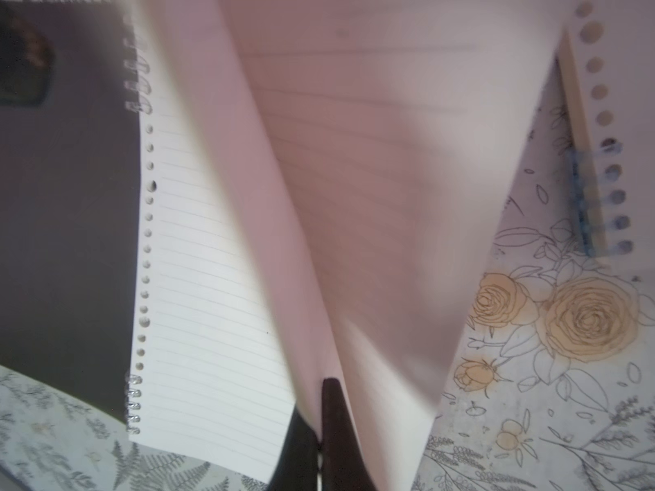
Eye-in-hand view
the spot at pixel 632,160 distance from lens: 12 centimeters
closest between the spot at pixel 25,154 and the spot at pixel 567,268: The spot at pixel 567,268
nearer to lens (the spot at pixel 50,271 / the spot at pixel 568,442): The spot at pixel 568,442
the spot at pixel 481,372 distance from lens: 15 centimeters
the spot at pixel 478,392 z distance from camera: 15 centimeters
